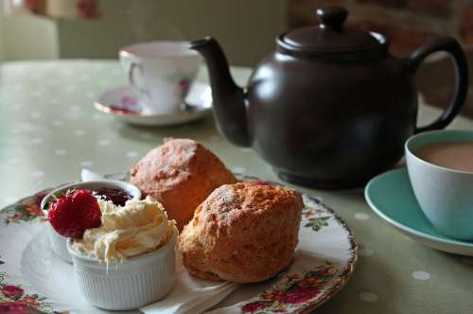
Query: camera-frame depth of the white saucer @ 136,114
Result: Approximately 982 millimetres
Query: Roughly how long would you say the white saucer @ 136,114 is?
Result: Approximately 124 millimetres
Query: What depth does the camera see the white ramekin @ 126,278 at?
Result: Approximately 649 millimetres
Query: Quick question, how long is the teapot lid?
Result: Approximately 89 millimetres
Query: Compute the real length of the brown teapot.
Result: Approximately 208 millimetres
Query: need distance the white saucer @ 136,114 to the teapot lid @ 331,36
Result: Approximately 251 millimetres
